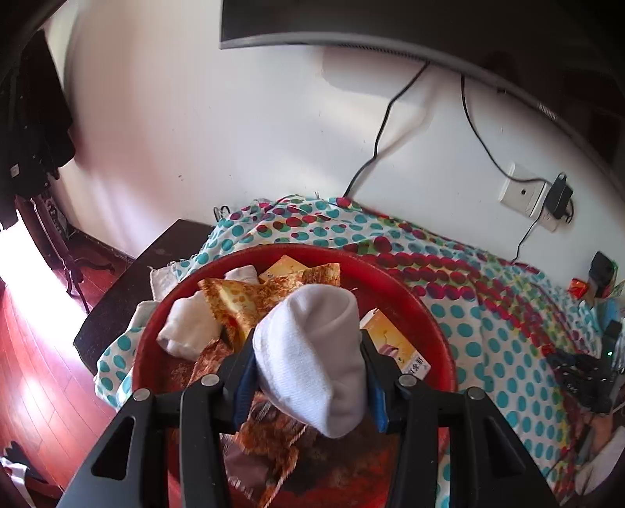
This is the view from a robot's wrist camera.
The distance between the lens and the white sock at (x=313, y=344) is 8 centimetres.
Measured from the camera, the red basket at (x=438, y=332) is 23 centimetres away.
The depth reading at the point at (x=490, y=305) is 31 centimetres.
